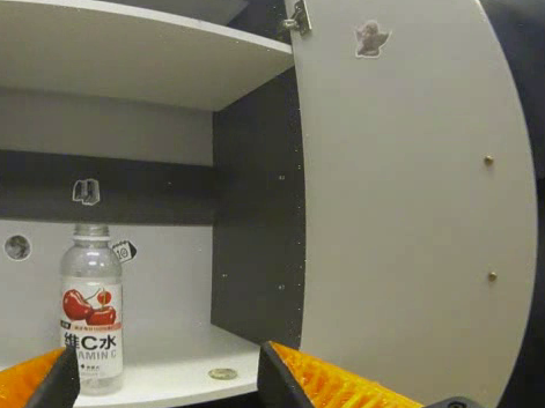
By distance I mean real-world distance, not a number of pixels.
* **point (151, 376) to point (157, 284) straight line:** 0.225 meters
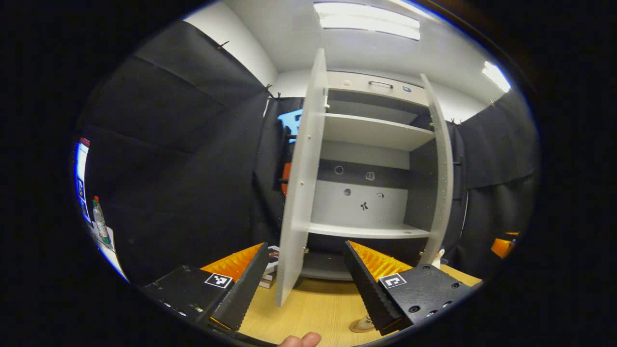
* **point (421, 253) to point (288, 239) straight line:** 0.525 meters
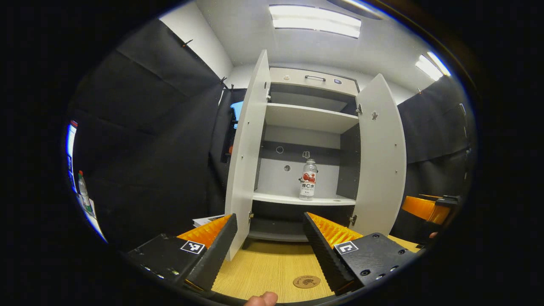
* **point (163, 170) to point (367, 209) straight line:** 1.055 meters
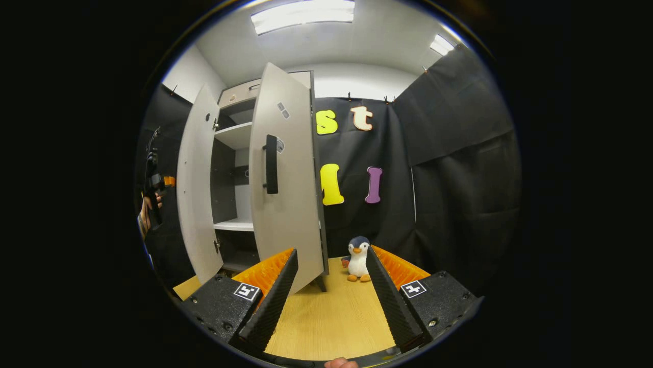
* **point (406, 284) to point (455, 171) straight line:** 0.921 meters
